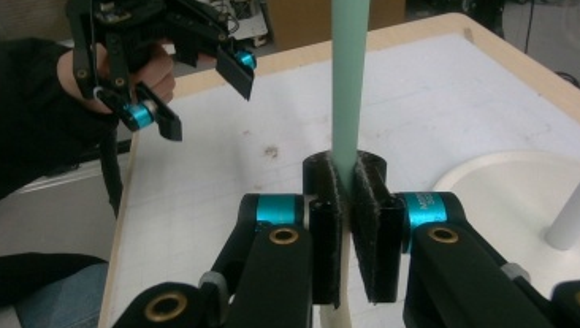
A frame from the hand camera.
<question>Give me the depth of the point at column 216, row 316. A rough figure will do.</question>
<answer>6 cm, roughly.</answer>
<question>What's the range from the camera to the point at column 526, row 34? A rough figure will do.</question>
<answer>About 168 cm from the camera.</answer>
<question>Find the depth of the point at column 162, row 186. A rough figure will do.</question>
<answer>It's about 40 cm away.</answer>
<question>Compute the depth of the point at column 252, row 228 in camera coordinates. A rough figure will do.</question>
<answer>That's 8 cm.</answer>
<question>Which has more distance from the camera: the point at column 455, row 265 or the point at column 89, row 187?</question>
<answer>Probably the point at column 89, row 187.</answer>
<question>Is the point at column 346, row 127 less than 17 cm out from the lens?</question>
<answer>yes</answer>
